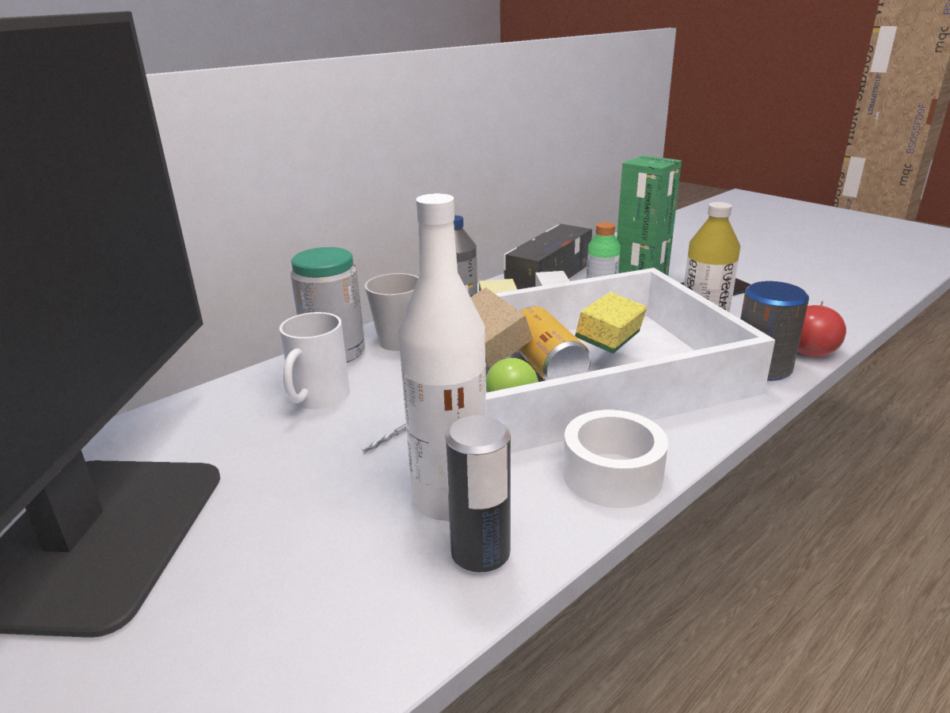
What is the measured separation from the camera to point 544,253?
3.681 feet

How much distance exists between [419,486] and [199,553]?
0.207 metres

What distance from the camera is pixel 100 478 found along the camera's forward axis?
2.338 ft

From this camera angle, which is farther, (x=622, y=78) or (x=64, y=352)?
(x=622, y=78)

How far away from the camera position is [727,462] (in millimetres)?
745

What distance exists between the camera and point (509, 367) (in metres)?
0.790

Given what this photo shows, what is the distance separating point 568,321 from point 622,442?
30.6cm

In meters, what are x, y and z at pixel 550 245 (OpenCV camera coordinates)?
(0.127, -0.187, 1.156)

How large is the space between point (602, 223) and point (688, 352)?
379 mm

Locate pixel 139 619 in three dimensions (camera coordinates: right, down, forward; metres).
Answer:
(-0.274, 0.215, 0.562)

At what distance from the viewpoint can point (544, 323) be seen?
2.895 feet

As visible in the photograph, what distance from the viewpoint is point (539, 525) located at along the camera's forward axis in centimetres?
64.9

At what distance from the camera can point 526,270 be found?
1.110m

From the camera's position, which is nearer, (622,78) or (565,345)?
(565,345)

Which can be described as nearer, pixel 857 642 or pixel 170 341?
pixel 170 341

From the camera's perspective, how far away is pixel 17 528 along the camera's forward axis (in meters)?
0.648

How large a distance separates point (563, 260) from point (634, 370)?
0.441 m
